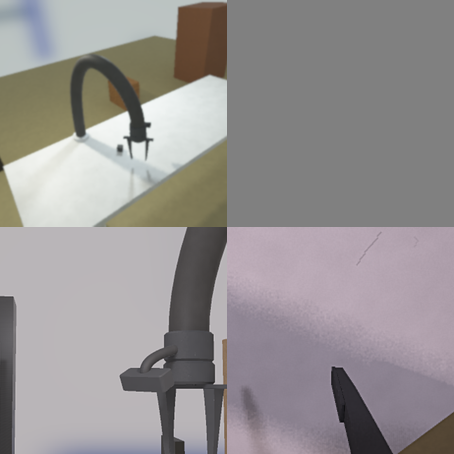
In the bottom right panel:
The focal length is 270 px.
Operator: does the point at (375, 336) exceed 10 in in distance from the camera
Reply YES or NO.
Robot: NO
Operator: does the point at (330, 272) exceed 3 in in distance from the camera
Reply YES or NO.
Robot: YES
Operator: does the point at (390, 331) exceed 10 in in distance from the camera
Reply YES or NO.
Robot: NO
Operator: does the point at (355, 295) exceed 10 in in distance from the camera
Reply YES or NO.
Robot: NO
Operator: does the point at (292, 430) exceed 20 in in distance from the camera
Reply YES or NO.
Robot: NO
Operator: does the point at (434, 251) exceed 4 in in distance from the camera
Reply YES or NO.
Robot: YES
